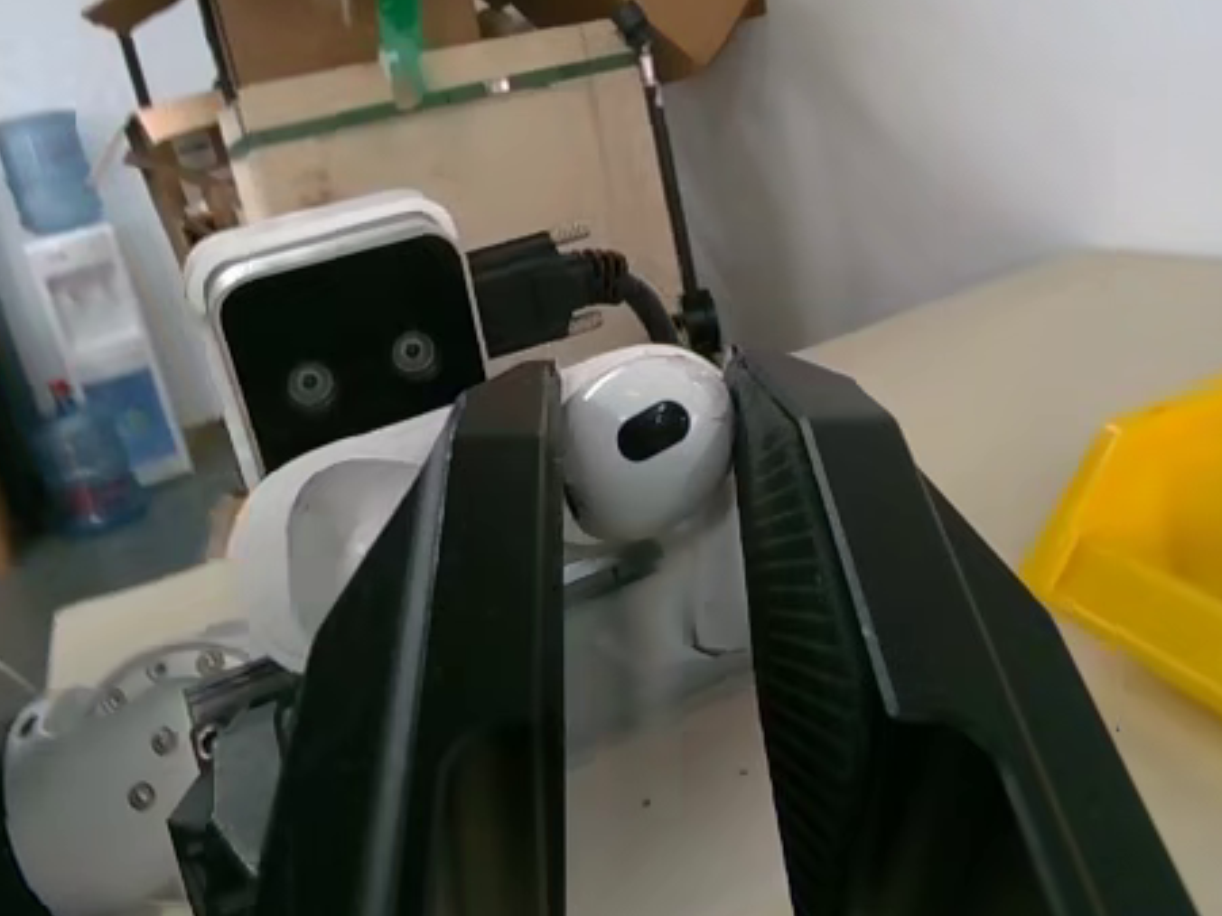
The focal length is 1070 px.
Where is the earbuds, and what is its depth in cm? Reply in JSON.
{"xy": [646, 443], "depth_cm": 9.4}
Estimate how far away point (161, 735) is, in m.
0.229
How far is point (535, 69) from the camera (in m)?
1.047
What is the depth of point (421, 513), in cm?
7.2
